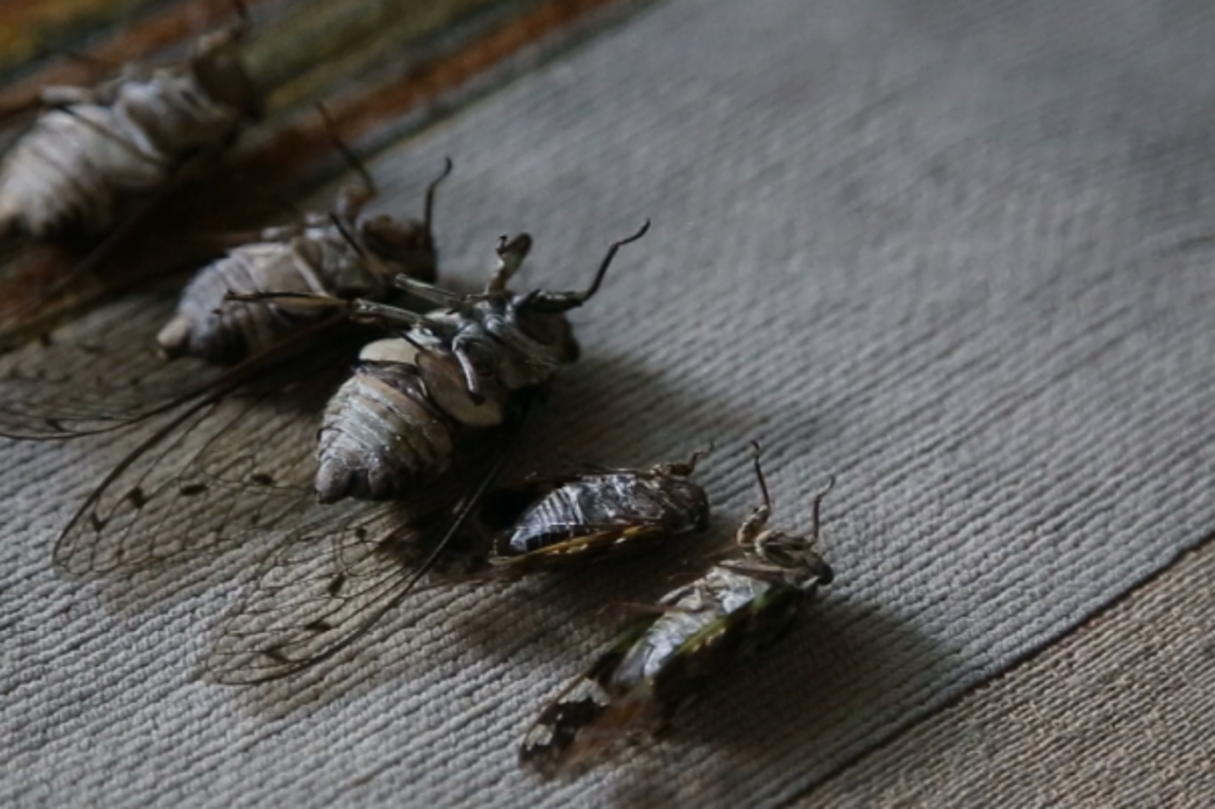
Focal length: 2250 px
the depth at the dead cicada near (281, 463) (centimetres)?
23.9 cm, roughly.
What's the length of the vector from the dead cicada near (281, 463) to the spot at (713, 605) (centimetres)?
About 5.0 cm, straight-line.
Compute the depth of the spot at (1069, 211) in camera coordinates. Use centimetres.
Depth: 26.8 cm.
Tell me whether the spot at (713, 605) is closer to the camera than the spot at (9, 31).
Yep.
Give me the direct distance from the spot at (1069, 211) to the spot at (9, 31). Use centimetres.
Somewhere around 13.6 cm.
